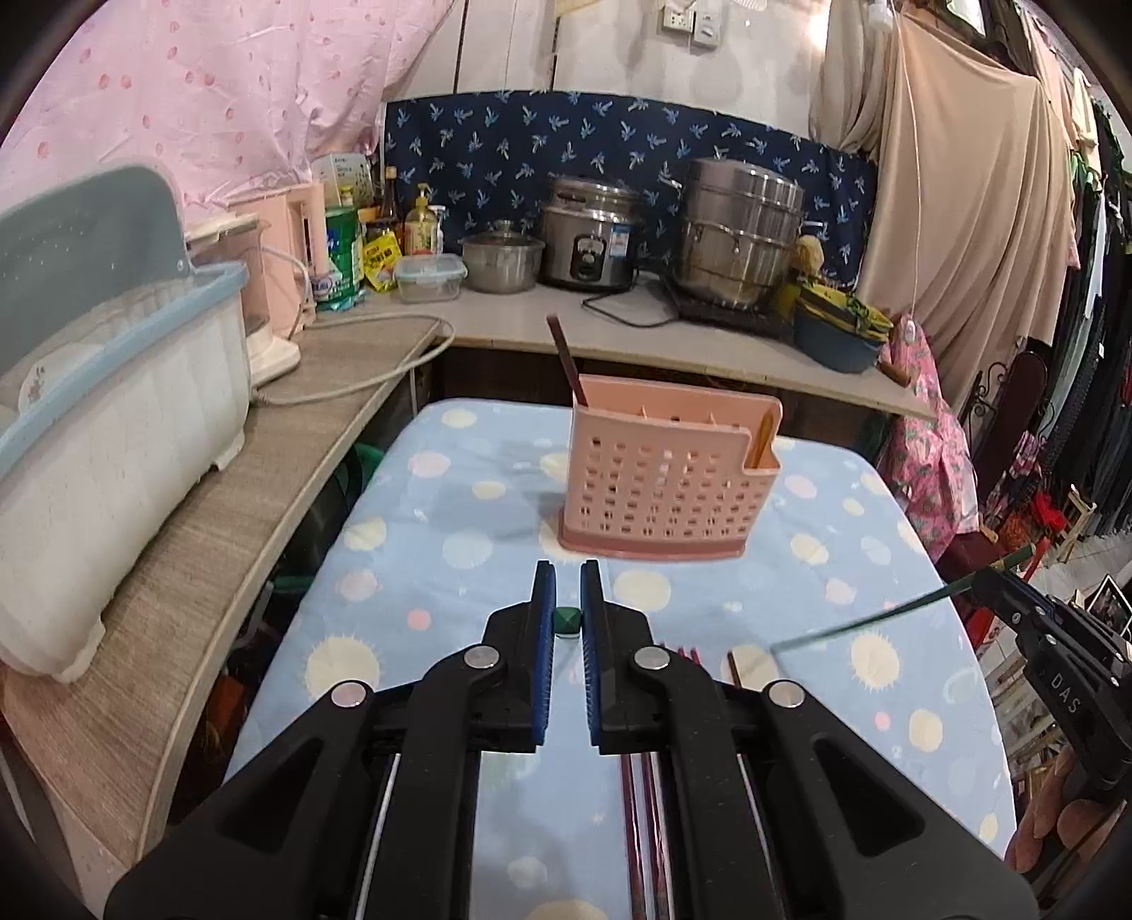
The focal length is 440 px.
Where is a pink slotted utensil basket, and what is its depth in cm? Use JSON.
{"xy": [662, 483], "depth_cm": 34.5}
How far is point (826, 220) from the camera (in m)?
0.945
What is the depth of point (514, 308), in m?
0.812
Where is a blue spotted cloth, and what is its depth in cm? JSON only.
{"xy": [446, 538], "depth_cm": 38.7}
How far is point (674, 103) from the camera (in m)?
0.845
